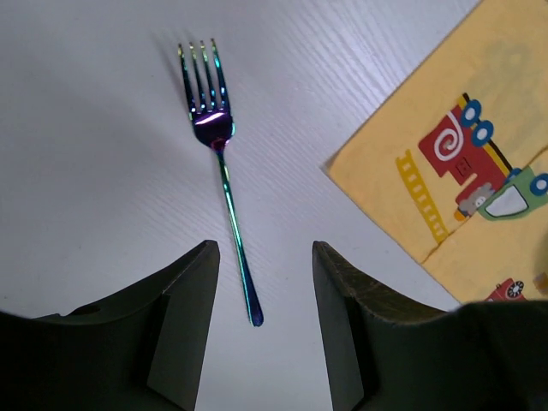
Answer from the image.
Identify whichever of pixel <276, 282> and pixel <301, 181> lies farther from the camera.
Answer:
Pixel <276, 282>.
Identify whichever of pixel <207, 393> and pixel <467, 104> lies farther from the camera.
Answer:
Pixel <207, 393>.
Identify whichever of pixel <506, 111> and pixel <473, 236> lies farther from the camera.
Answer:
Pixel <473, 236>.
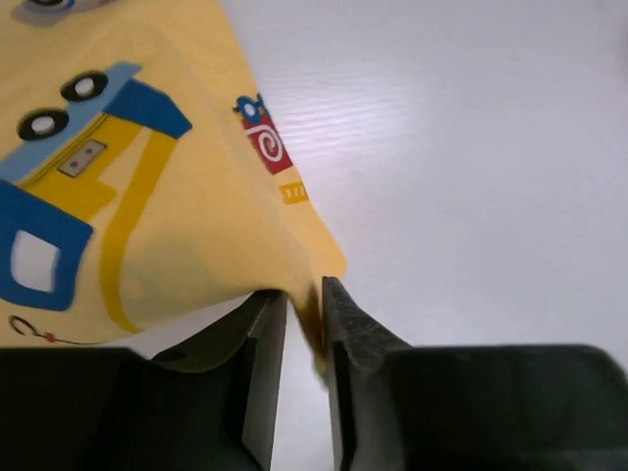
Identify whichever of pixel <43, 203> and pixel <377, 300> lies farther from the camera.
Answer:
Pixel <377, 300>.
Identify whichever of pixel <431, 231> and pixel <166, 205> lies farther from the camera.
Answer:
Pixel <431, 231>.
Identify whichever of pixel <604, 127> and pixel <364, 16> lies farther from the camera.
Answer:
Pixel <604, 127>.
